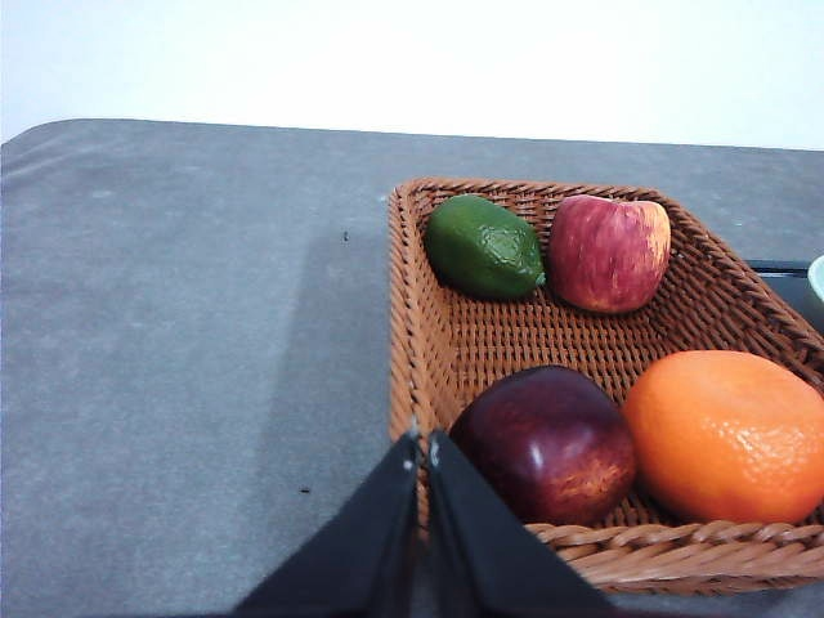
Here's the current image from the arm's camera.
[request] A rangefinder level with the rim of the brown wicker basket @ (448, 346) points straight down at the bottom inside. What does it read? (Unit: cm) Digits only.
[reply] 5.5
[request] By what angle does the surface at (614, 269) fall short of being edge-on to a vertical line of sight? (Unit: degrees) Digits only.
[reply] 13
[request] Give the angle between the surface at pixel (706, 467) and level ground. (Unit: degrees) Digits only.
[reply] 62
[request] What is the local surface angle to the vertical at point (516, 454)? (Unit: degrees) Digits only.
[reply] 45
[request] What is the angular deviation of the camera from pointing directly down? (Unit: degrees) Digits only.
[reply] 57
